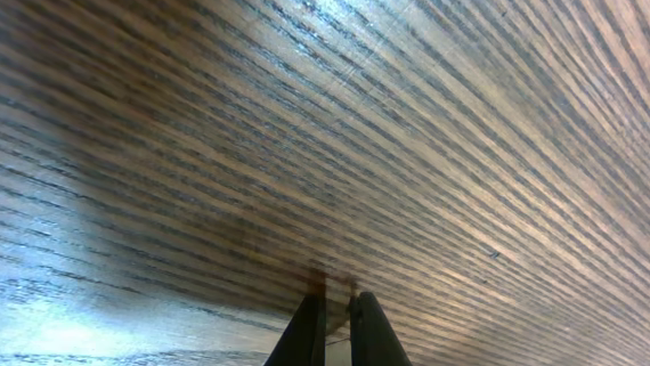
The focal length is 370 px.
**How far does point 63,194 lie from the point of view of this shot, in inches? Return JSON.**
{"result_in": 2.6}

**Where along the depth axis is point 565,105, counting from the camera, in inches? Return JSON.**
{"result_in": 3.6}

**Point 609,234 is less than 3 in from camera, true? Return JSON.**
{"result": false}

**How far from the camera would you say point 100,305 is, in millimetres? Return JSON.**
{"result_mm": 79}

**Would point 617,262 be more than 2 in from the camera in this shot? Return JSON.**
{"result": true}

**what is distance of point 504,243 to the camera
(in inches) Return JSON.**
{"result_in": 4.3}

